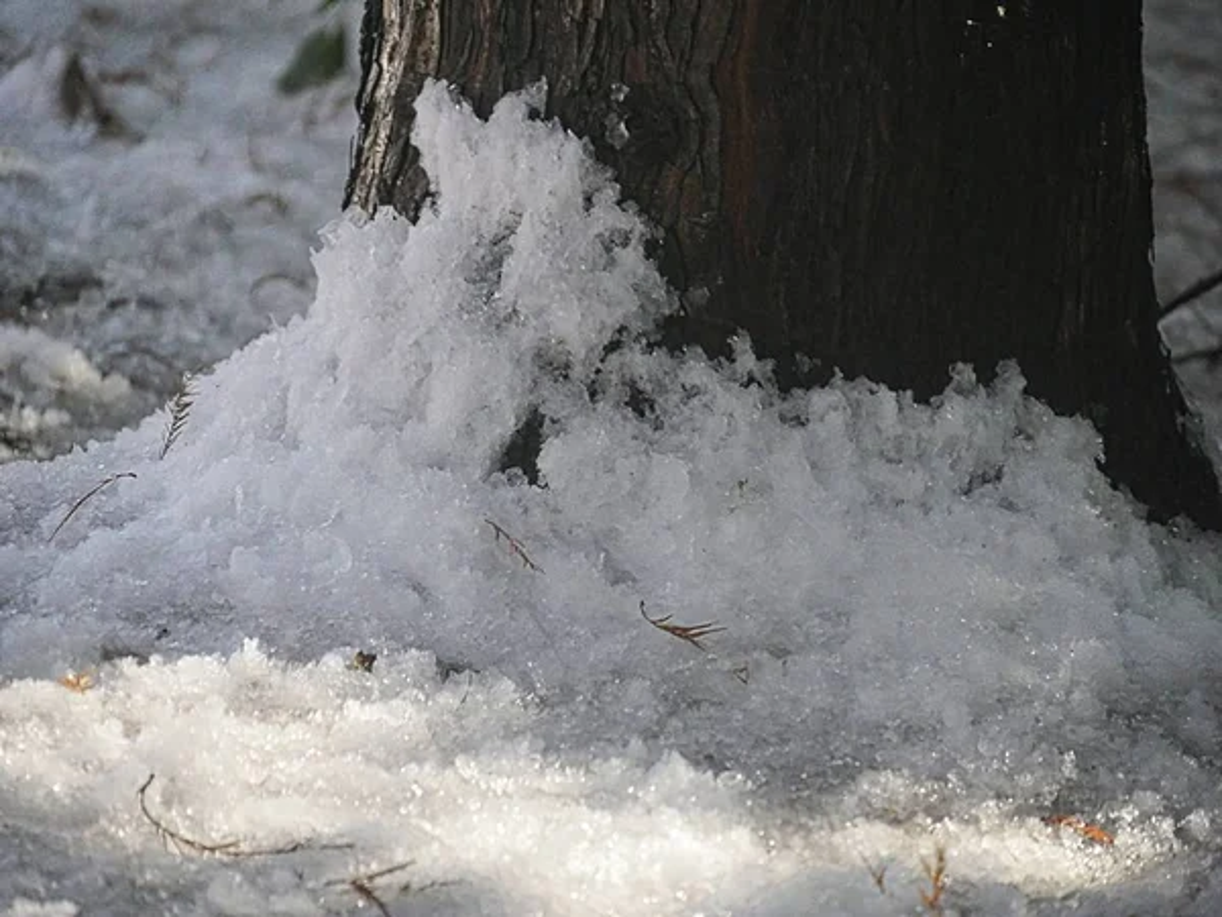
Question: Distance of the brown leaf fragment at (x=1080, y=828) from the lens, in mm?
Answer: Approximately 790 millimetres

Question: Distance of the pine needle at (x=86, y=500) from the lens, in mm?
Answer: Approximately 975 millimetres

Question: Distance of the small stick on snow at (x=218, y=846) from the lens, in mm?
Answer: Approximately 748 millimetres

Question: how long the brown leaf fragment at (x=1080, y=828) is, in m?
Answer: Approximately 0.028 metres

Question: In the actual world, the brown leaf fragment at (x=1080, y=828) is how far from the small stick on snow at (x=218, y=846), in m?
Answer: Approximately 0.314 metres

